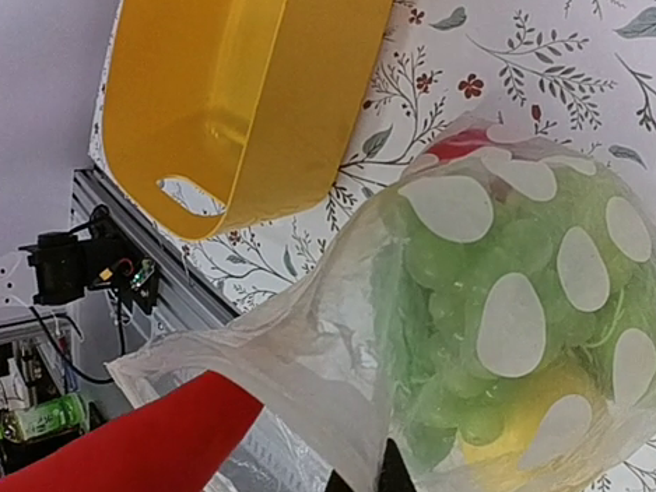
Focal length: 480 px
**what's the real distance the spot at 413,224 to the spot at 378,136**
8.6 inches

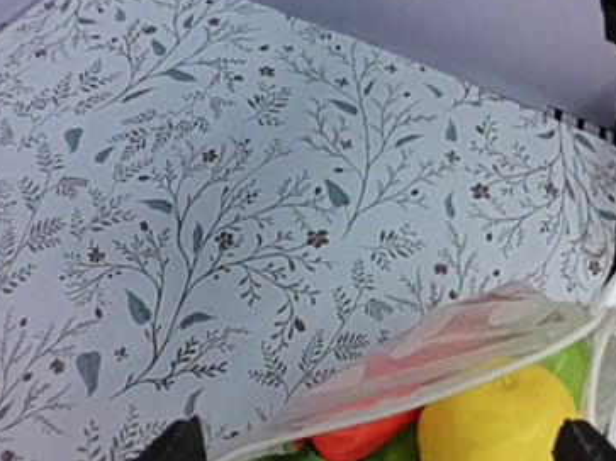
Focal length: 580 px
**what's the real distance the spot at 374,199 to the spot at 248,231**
4.5 inches

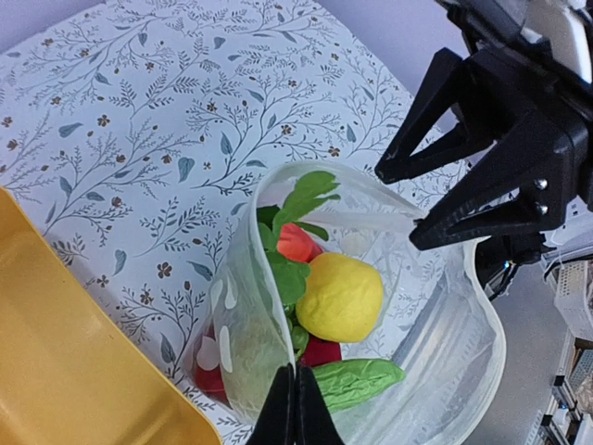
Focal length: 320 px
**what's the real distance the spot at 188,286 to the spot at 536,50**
13.4 inches

